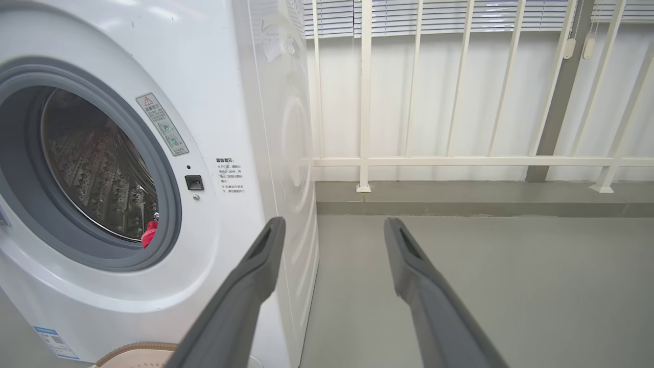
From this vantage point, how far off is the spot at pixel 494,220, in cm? Approx. 114.6 centimeters
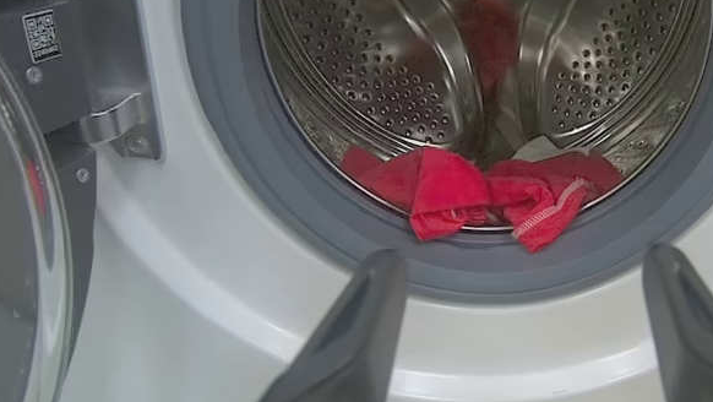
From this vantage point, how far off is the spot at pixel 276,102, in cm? Approx. 41.7 centimeters
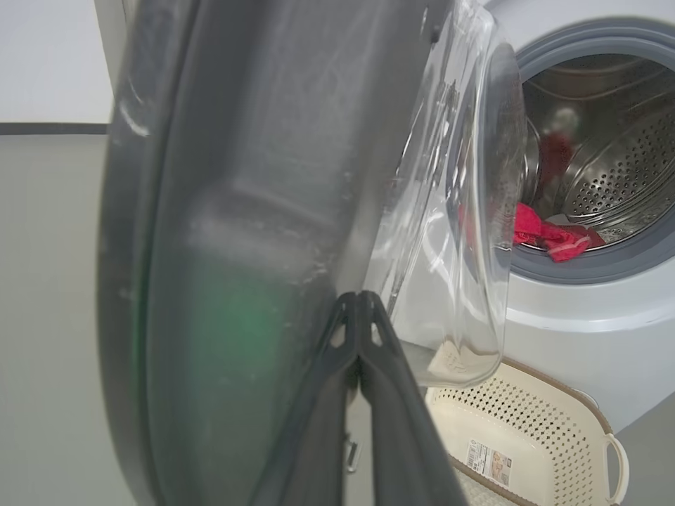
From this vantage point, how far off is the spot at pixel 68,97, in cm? Approx. 134.4 centimeters
